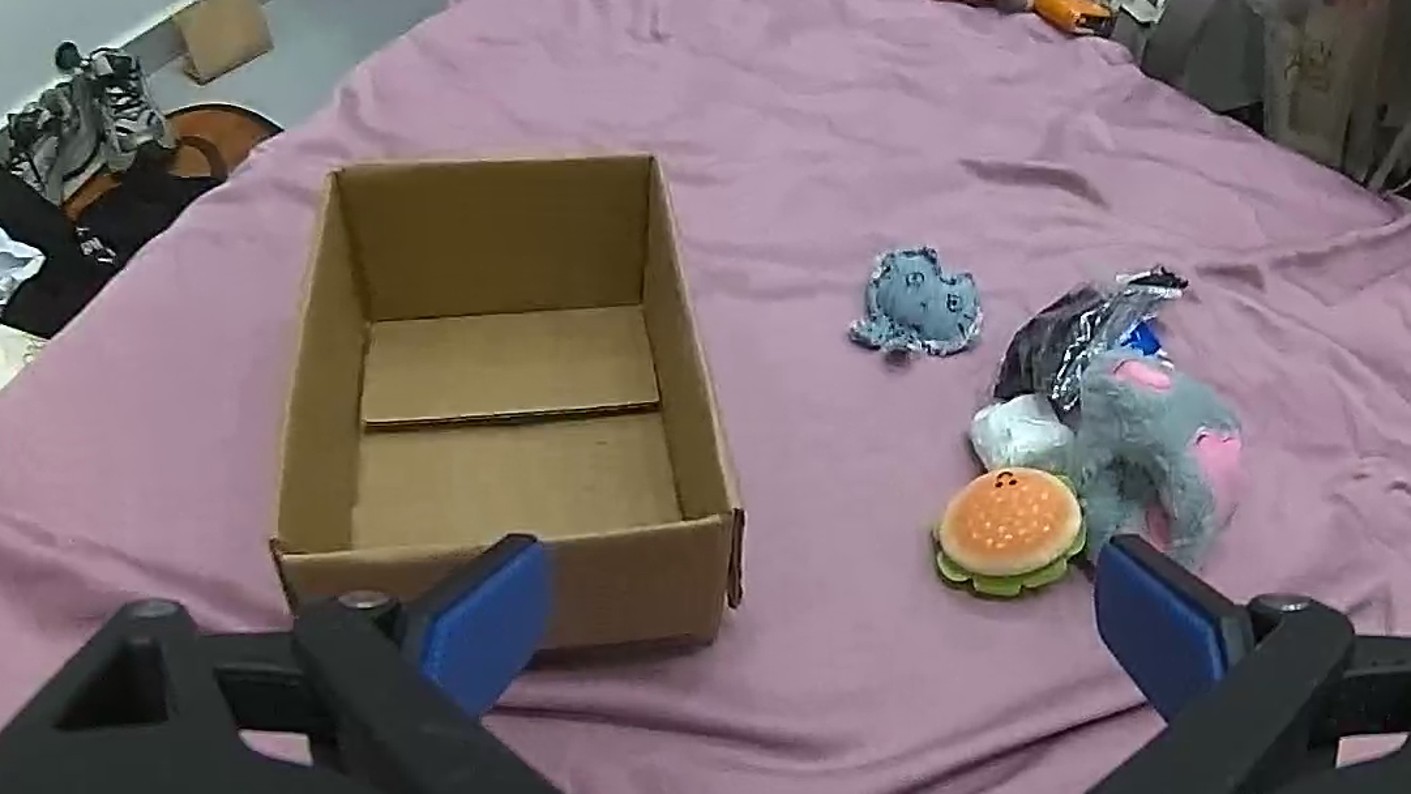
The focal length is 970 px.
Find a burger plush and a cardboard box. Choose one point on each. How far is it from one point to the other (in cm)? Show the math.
Burger plush: pixel (1014, 526), depth ~ 39.4 cm
Cardboard box: pixel (499, 367), depth ~ 44.7 cm
Difference across the image ~ 24.3 cm
Depth difference = 44.7 - 39.4 = 5.3 cm
Distance = sqrt(difference across the image**2 + depth difference**2) = sqrt(24.3**2 + 5.3**2) = 24.9 cm
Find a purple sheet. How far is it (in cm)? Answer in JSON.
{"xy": [825, 119], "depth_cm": 63.7}
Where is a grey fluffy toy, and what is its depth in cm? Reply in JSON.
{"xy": [1159, 444], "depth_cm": 38.2}
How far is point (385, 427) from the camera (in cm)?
41.1
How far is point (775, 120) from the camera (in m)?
0.626
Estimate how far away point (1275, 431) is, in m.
0.502
